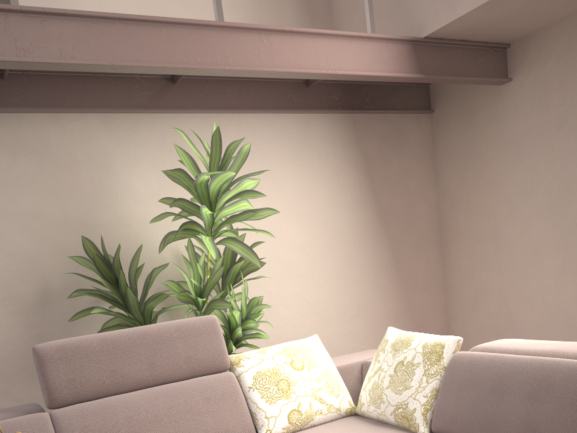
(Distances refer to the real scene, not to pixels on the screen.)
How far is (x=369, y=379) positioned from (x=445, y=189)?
221 centimetres

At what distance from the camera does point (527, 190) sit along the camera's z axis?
3952 mm

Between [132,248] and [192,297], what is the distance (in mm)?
775

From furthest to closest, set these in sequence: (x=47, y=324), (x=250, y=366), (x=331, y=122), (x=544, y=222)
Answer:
(x=331, y=122), (x=544, y=222), (x=47, y=324), (x=250, y=366)

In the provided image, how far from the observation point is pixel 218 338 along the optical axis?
271 cm

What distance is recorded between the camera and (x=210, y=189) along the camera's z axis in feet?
10.00

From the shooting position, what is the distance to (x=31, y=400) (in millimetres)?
3138

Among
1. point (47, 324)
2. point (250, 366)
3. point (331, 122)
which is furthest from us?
point (331, 122)

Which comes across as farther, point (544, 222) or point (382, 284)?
point (382, 284)

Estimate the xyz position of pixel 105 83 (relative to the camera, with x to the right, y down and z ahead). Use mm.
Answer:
(-960, -665, 3576)

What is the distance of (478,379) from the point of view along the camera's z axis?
2.22 metres

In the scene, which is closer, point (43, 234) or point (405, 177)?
point (43, 234)

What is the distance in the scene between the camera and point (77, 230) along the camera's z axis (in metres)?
3.40

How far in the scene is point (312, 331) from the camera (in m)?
4.01

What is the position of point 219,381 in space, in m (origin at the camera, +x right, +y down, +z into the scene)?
(-0.31, 0.70, 2.61)

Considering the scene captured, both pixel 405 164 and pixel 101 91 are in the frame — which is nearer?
pixel 101 91

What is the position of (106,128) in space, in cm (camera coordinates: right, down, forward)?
(-97, -44, 356)

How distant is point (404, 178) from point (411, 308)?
0.91m

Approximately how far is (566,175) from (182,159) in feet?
7.21

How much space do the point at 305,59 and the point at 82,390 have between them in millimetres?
1960

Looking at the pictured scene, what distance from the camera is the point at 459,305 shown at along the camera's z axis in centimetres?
448

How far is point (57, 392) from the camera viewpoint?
233cm

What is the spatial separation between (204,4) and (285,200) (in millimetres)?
1184
